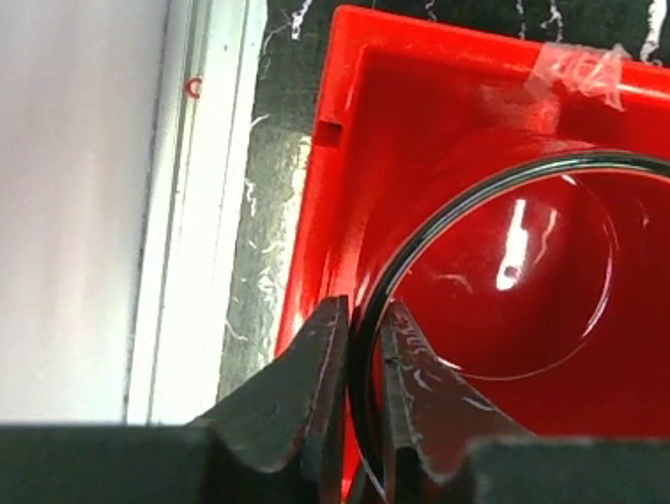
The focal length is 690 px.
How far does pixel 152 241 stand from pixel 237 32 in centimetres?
10.6

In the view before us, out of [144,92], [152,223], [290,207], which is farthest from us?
[152,223]

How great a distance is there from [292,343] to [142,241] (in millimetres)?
240

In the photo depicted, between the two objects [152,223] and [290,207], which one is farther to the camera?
[152,223]

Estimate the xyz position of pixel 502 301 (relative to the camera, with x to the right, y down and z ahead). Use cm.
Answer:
(5.3, 1.6, 21.6)

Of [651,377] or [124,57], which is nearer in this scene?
[651,377]

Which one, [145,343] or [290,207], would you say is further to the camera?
[145,343]

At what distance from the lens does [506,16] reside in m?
0.253

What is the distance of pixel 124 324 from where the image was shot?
1.096ft

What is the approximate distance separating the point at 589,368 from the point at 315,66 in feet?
0.486

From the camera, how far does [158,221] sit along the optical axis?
1.088ft

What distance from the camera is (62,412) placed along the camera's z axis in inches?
10.72

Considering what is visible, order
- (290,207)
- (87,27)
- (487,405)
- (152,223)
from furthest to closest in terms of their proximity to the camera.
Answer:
(152,223) → (290,207) → (87,27) → (487,405)

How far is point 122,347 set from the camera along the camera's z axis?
1.107 ft

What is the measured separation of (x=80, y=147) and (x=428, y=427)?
19.5 centimetres

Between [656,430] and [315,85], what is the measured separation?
0.170 metres

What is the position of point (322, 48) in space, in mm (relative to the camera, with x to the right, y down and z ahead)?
(-5, -78, 261)

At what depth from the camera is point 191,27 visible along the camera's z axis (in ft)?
1.016

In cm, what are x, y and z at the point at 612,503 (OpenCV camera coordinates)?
(1.3, 1.2, 3.2)

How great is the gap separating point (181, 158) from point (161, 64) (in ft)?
0.142

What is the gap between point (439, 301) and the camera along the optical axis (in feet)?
0.710

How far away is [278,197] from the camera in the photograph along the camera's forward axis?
27.4cm

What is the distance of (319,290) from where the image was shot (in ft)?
0.638
